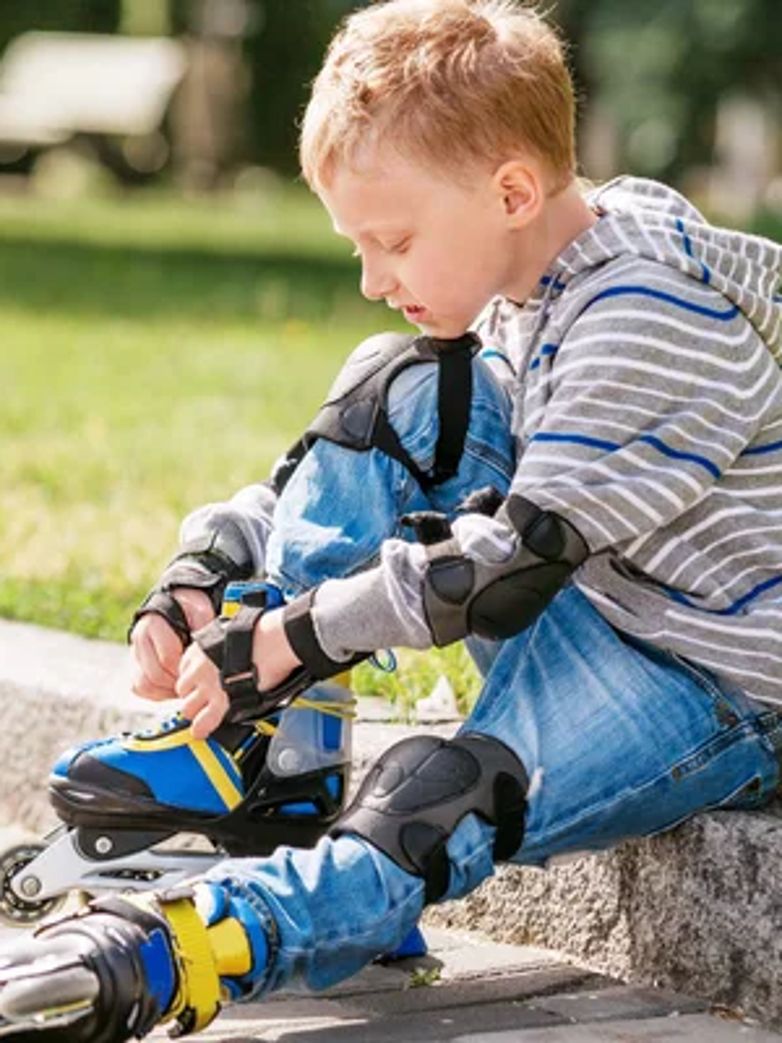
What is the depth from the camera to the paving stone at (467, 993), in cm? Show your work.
Edge pixels: (358, 1008), (592, 974)
Real span across the line of sight ~ 27.5 cm
Span in pixels = sqrt((592 - 358)**2 + (1008 - 974)**2) = 236 px
Focal length ~ 4270 px
Distance from the camera = focal length * real span / span in pixels = 4270 * 27.5 / 236 = 497.6 cm
